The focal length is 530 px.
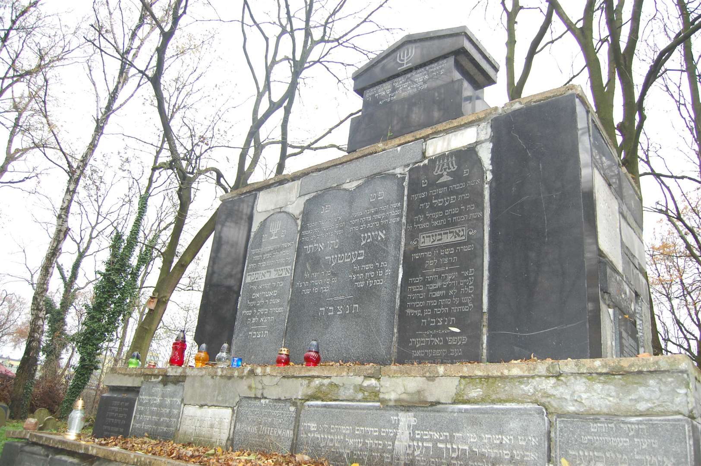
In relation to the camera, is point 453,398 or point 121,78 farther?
point 121,78

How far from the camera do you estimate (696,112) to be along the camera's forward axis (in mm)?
11055

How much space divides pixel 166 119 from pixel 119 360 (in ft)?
44.4

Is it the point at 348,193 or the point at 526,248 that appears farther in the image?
the point at 348,193

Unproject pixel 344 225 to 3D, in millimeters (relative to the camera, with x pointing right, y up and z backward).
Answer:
(-65, 80, -5879)

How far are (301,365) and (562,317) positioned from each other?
97.2 inches

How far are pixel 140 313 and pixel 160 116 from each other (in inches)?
483

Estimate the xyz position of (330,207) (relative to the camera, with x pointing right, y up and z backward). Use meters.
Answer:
(-0.23, 0.30, -6.13)

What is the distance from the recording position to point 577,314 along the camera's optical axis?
3.87 meters

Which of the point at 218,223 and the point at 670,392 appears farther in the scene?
the point at 218,223

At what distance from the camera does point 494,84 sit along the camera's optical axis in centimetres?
641

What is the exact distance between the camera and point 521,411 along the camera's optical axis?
10.9 ft

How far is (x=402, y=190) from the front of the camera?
5.50m

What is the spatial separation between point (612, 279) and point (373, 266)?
219 cm

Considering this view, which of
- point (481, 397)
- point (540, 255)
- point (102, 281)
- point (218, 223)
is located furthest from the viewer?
point (102, 281)

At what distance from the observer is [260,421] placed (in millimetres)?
4695

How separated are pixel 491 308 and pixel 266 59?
1179 centimetres

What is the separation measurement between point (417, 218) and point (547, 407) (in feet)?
7.77

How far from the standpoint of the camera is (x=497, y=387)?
351 centimetres

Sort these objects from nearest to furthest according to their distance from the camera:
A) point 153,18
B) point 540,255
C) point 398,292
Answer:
1. point 540,255
2. point 398,292
3. point 153,18

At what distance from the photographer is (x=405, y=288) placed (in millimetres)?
4973

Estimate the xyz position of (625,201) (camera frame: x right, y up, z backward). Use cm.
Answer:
(282, 32, -539)

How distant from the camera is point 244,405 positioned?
16.1 ft
